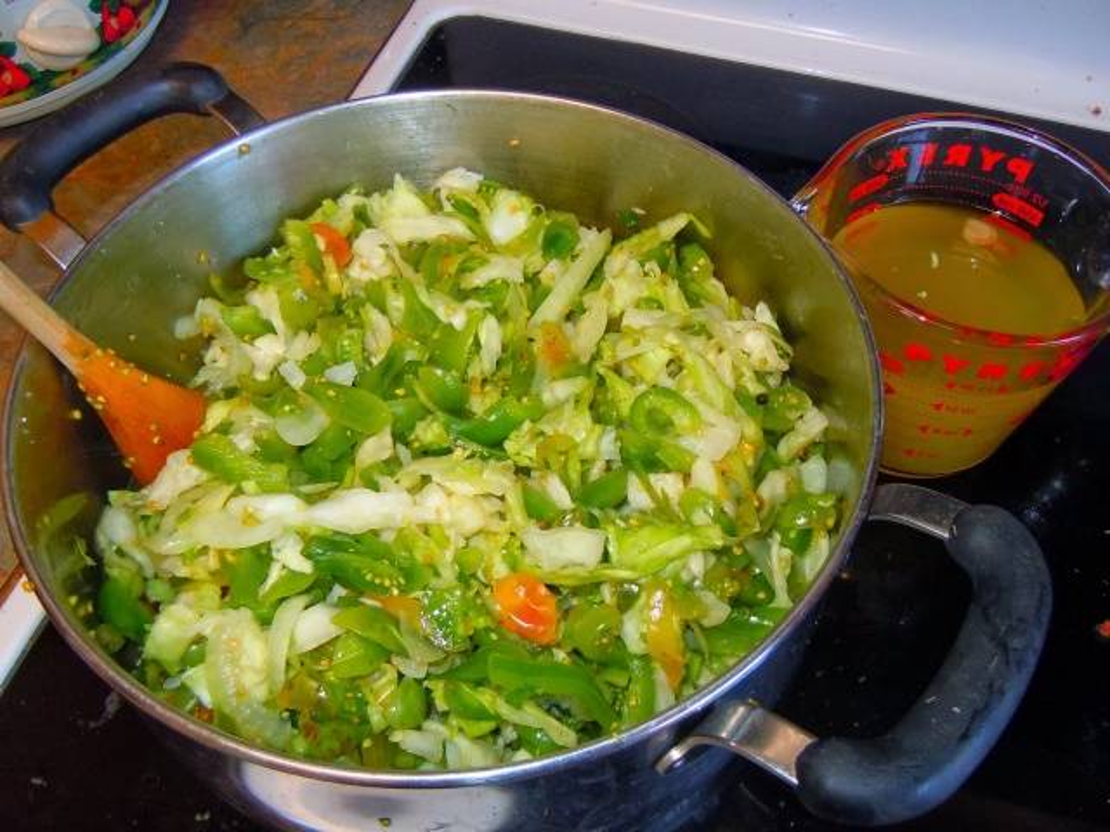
Is the pot handle @ (947, 695)'s width under 5 in? True or false? Answer: true
Is the yellow broth liquid @ (961, 293)'s width under 6 in? True or false? Answer: true
Ranking the sliced green pepper @ (554, 683) and the yellow broth liquid @ (961, 293) by distance from the camera, which comes out farther? Answer: the yellow broth liquid
what is distance of the pot handle @ (947, 695) to the camera
In inches, please. Answer: 18.6 in
